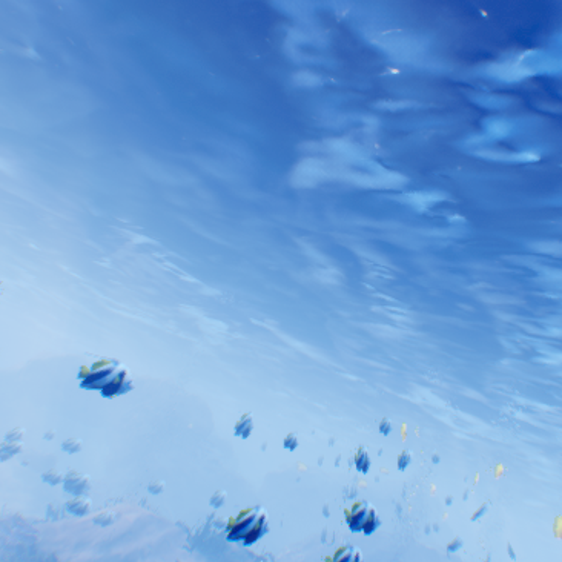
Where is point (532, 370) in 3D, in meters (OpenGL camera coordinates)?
(9.98, -3.52, -18.73)

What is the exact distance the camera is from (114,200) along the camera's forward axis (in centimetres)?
2021

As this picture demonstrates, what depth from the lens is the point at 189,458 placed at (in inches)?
1484

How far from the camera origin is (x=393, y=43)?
26.8ft

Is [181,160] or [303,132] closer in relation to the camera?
[303,132]

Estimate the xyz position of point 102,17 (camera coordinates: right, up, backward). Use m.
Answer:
(-3.88, 5.84, -10.89)

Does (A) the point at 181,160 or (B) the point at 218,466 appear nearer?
(A) the point at 181,160

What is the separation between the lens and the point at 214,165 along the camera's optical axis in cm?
1460

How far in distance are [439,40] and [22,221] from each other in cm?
2615

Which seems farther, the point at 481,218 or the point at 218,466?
the point at 218,466

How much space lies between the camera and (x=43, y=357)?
39.3m

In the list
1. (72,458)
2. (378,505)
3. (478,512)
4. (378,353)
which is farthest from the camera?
(72,458)

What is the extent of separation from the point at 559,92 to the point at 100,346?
63.0 metres

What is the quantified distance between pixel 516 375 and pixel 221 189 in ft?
46.2

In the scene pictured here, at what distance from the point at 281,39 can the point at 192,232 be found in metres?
11.6

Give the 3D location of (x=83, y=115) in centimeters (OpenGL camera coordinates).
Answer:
(-578, 501, -1517)

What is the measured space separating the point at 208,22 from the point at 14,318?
71.6 meters

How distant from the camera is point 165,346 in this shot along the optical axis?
4643 centimetres

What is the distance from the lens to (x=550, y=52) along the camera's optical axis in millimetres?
7034

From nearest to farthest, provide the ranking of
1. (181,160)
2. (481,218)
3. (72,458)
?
(481,218) < (181,160) < (72,458)

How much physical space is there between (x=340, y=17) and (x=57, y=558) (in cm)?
1673

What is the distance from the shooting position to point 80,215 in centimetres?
2351

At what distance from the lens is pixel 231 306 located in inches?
1066
